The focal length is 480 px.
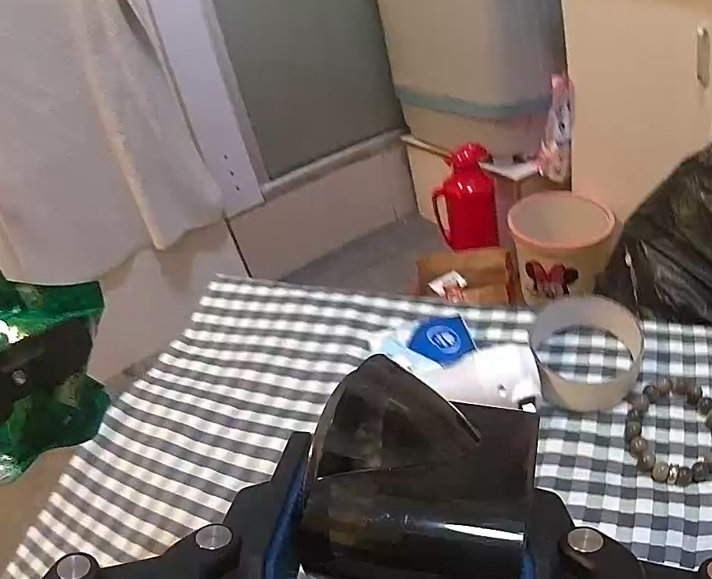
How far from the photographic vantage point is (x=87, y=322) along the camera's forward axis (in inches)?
6.61

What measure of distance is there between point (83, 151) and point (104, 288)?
38.6cm

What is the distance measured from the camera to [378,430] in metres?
0.097

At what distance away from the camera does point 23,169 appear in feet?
2.972

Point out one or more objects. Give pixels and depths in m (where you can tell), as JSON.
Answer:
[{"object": "grey bead bracelet", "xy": [681, 430]}, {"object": "white ring band", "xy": [588, 363]}, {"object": "glossy black container", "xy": [423, 493], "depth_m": 0.087}, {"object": "blue-and-white tissue pack", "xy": [439, 337], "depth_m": 0.344}]

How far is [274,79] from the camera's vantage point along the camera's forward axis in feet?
3.982

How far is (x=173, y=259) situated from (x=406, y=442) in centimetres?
127.1

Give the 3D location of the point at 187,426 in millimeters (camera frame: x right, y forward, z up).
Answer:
(-136, 357, -106)

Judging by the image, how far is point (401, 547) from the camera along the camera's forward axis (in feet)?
0.267

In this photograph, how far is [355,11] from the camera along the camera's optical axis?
1.198 m

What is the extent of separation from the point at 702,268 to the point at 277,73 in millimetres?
1106

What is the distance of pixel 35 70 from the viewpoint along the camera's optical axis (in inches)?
32.68

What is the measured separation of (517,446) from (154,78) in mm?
1183

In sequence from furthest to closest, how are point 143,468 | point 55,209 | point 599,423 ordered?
point 55,209 > point 143,468 > point 599,423

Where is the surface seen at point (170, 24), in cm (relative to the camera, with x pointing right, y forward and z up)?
(-46.4, 99.7, 65.1)

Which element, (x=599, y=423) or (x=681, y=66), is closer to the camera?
(x=599, y=423)

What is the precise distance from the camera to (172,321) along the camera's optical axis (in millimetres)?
1336

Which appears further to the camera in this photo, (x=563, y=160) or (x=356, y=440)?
(x=563, y=160)
